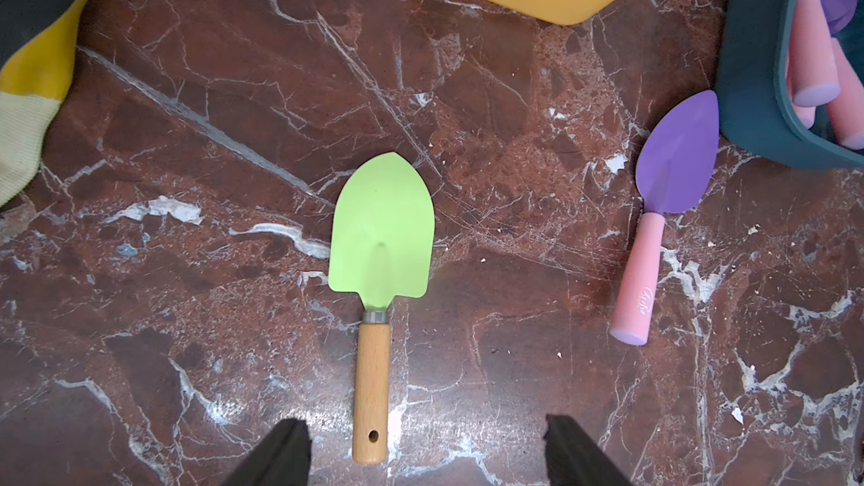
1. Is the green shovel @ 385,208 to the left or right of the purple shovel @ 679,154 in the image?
left
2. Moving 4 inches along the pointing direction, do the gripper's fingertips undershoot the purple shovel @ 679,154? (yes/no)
yes
